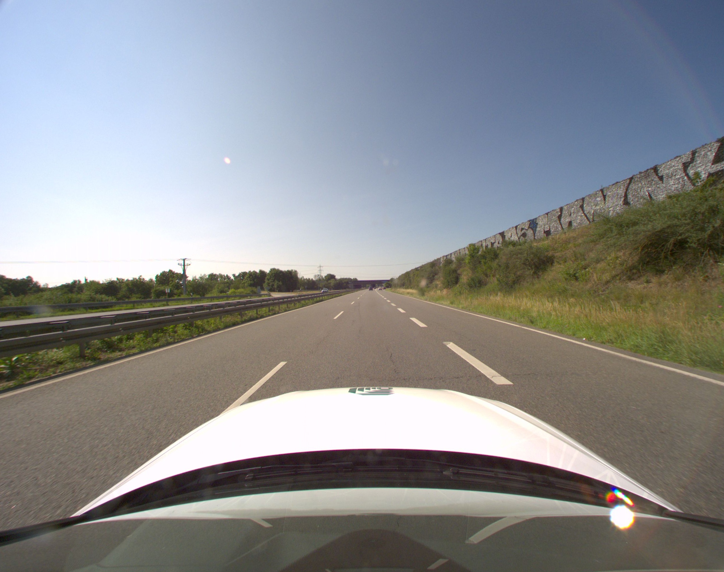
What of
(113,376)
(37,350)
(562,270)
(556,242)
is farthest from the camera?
(556,242)

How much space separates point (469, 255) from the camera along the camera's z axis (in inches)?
1331

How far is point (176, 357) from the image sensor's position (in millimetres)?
6397

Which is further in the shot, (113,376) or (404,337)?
(404,337)

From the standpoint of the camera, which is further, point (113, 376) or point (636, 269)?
point (636, 269)

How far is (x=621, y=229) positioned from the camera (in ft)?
36.9

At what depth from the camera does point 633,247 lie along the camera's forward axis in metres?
9.93

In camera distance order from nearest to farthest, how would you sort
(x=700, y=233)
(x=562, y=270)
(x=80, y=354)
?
(x=80, y=354) → (x=700, y=233) → (x=562, y=270)

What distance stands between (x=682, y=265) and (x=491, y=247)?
19.9 m

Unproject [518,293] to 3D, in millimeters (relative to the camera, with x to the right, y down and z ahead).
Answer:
(10382, 636, 18541)

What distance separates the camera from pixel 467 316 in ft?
44.1

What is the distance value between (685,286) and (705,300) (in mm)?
1240

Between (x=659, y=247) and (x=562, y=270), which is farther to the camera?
(x=562, y=270)

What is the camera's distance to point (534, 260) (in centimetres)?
1840

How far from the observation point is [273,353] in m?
6.38

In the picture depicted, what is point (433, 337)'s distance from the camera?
8081mm

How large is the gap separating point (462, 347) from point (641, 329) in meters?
4.10

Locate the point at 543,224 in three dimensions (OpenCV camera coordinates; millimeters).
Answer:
(15249, -5086, 23463)

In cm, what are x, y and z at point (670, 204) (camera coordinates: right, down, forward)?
(1179, -307, 1053)

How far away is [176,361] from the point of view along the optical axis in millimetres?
5957

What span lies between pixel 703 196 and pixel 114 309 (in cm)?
3689

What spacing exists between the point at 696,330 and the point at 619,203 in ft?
49.7

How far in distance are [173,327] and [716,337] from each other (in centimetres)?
1424
